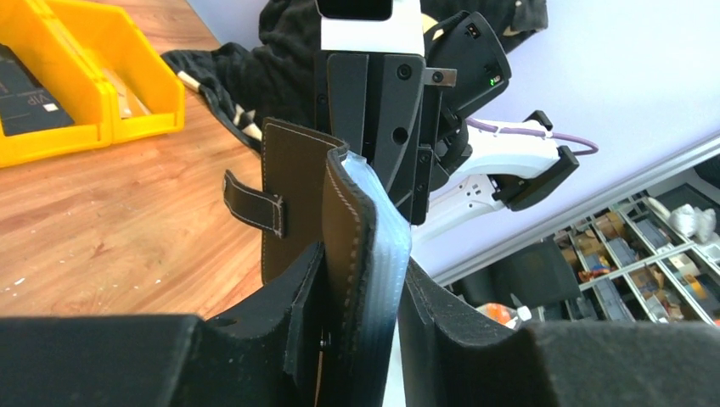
### which one is more distant the surface at x=329, y=70 or the surface at x=256, y=141
The surface at x=256, y=141.

### From the surface at x=570, y=38, how far is the surface at x=200, y=188 (inches)?
28.6 inches.

### what is distance of the surface at x=605, y=69 to the camera
Use inches.
27.7 inches.

